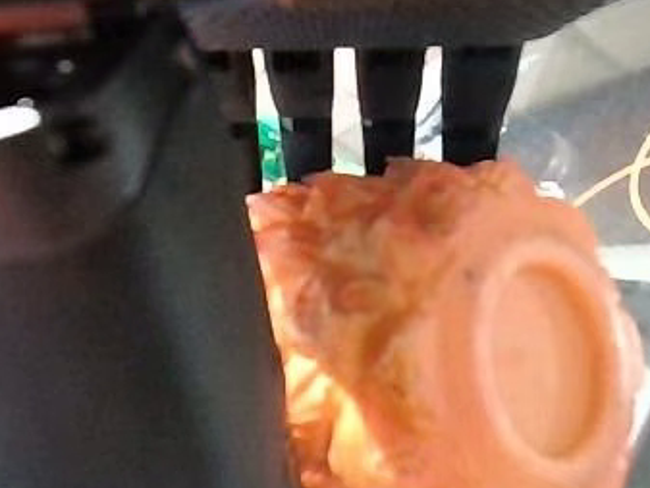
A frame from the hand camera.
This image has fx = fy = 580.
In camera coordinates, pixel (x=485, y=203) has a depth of 10.3 centimetres.
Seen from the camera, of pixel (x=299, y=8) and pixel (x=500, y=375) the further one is pixel (x=500, y=375).
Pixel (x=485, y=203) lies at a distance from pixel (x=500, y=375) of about 3.0 centimetres.
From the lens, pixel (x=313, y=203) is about 11.3 centimetres away.
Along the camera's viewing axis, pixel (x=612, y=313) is 10.8 centimetres out.
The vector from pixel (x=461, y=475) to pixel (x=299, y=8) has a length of 7.6 centimetres.
